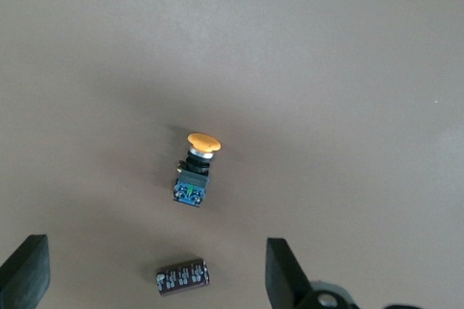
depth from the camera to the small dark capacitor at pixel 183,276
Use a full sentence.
In camera coordinates, the small dark capacitor at pixel 183,276 has a depth of 44.9 cm.

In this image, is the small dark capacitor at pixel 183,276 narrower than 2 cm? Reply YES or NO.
NO

